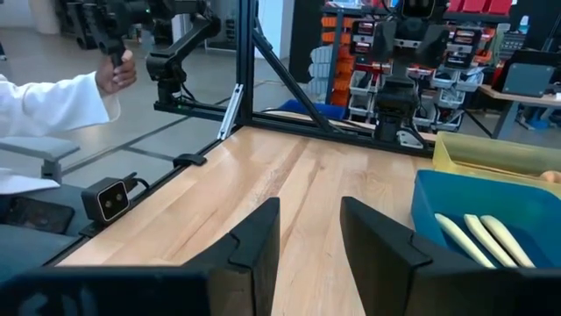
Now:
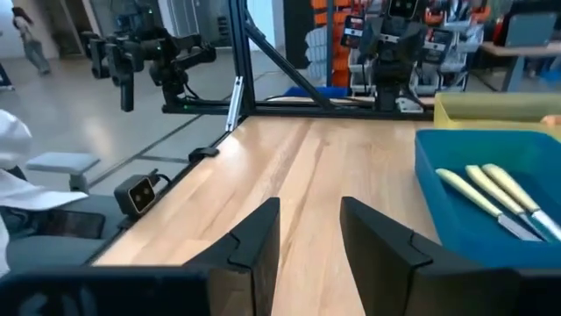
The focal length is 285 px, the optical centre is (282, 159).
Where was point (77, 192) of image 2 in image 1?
[48, 180]
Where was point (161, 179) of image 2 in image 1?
[139, 184]
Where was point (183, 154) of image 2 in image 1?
[171, 152]
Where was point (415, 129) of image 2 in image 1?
[415, 166]
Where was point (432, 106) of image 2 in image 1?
[432, 144]
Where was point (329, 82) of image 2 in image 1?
[327, 100]
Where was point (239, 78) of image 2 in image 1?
[239, 86]
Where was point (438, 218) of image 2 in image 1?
hidden
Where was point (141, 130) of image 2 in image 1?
[131, 120]
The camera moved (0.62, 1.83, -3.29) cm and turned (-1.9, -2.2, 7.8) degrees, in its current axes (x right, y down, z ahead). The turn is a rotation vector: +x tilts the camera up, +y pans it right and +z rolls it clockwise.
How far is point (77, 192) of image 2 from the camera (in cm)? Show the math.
In image 1: (48, 180)
Lens distortion: small
Without the rotation = (48, 180) rotated by (1.9, 2.2, -7.8) degrees = (71, 200)
Shift in y = 200 − 192 = 8 px, too small to triangulate
Depth ≈ 85.8 cm
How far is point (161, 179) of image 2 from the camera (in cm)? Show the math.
In image 1: (139, 184)
Lens distortion: small
Without the rotation = (139, 184) rotated by (1.9, 2.2, -7.8) degrees = (157, 192)
Shift in y = 192 − 179 = 13 px
Pixels from centre = 192 − 159 = 33 px
Depth = (focal length × move down − pixels from centre × move ahead) ÷ shift = (285 × 1.83 − 33 × (-3.29)) ÷ 13 = (521.55 − (-108.57)) ÷ 13 = 630.12 ÷ 13 = 48.5 cm
